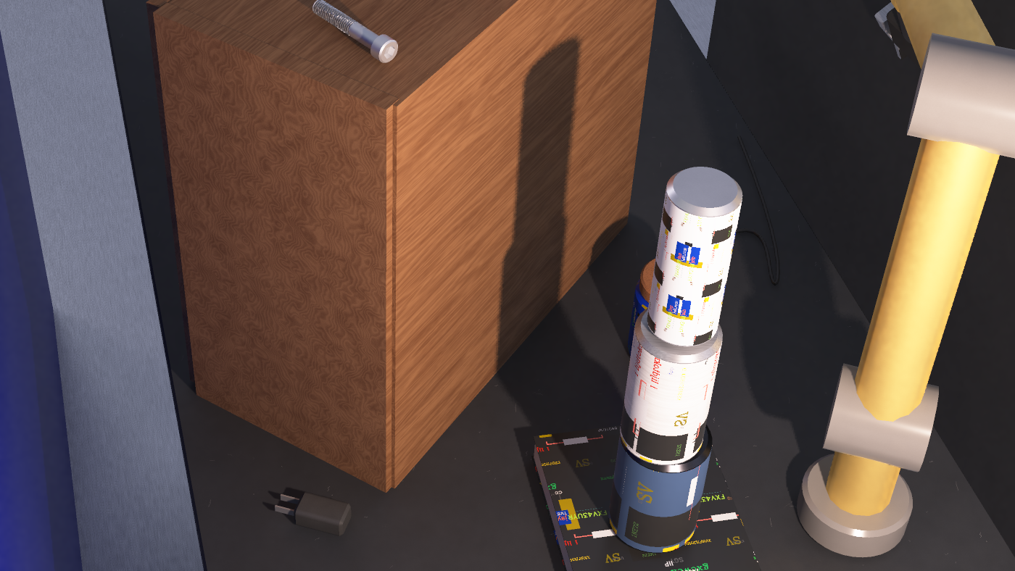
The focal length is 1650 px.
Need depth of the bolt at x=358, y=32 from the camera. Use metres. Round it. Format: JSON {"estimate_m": 1.2}
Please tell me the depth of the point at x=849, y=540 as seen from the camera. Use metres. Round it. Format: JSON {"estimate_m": 1.4}
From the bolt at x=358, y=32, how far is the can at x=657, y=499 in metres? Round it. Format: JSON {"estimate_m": 0.4}
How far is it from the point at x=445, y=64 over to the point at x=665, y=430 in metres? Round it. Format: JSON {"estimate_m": 0.3}
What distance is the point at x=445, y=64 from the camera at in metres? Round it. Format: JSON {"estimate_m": 1.2}
